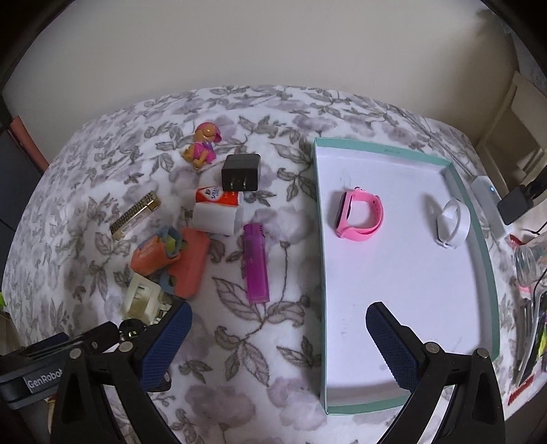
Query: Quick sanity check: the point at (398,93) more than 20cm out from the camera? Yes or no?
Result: Yes.
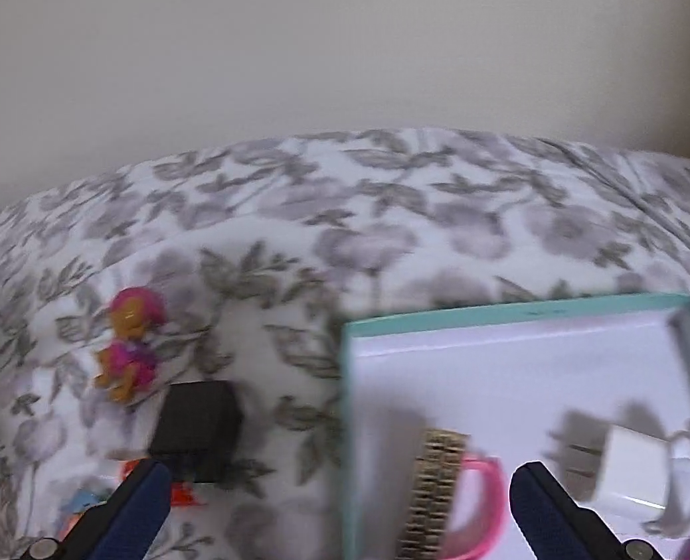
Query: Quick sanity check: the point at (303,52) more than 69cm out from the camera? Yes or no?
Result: No.
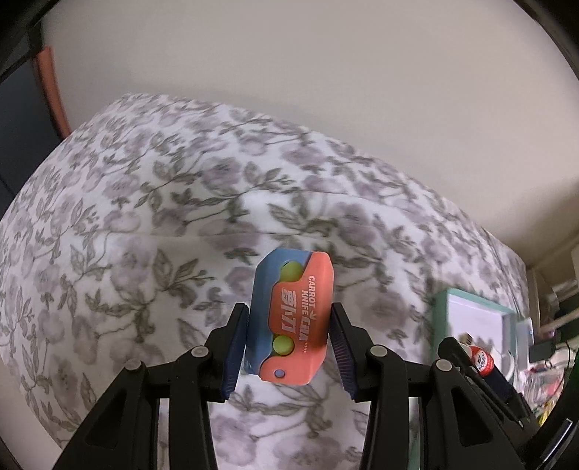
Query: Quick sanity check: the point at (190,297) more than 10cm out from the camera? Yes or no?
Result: Yes.
